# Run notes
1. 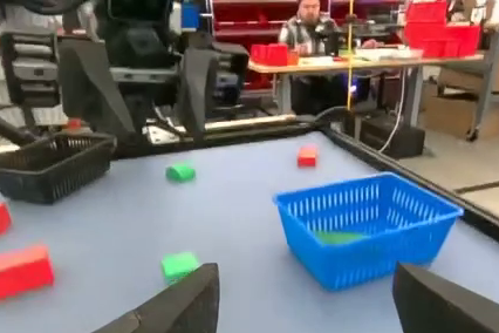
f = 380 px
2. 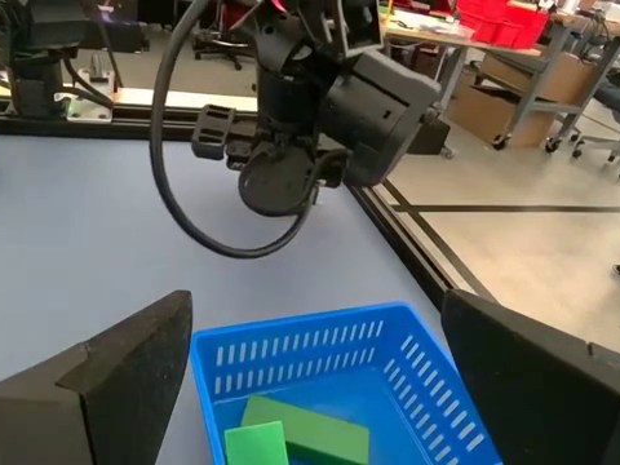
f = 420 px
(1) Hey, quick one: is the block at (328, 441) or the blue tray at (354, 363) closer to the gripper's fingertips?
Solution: the block
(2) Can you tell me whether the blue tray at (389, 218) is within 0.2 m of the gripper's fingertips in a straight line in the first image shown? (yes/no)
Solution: no
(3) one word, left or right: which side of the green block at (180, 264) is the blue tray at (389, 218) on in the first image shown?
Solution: right
